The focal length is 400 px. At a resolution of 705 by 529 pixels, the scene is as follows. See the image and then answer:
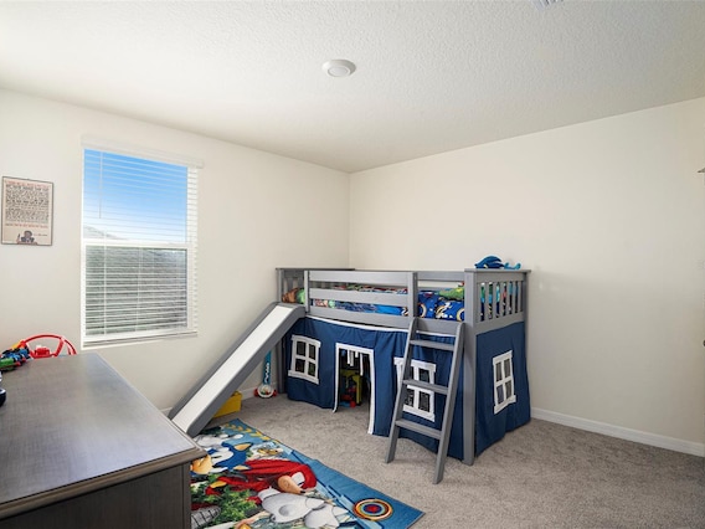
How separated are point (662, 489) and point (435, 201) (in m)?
2.78

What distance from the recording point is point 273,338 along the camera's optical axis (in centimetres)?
347

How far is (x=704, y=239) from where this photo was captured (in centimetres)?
272

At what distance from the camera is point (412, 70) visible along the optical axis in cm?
234

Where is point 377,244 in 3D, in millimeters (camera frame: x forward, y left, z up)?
(4612, -288, 236)

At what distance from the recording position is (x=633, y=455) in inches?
108

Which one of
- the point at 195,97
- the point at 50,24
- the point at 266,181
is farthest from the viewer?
the point at 266,181

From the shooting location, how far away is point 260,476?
2398 millimetres

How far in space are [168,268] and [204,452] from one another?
2.57 meters

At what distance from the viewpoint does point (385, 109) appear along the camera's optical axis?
9.62ft

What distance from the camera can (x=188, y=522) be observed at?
1.12 meters

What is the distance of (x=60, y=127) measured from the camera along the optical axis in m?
2.78

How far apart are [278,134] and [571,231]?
8.41 feet

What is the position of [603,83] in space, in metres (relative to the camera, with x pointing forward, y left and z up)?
(2.52, -1.56, 1.12)

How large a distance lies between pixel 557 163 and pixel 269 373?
126 inches

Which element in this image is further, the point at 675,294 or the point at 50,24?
the point at 675,294

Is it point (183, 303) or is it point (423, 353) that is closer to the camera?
point (423, 353)

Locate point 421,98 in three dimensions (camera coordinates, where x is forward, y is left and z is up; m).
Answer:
(2.73, -0.47, 1.13)

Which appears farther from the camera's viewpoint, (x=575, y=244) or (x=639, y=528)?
(x=575, y=244)

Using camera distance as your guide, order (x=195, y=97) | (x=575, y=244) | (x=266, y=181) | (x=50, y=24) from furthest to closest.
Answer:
1. (x=266, y=181)
2. (x=575, y=244)
3. (x=195, y=97)
4. (x=50, y=24)

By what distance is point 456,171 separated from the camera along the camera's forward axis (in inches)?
155

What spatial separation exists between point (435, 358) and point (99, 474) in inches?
86.8

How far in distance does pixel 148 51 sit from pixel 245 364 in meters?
2.25
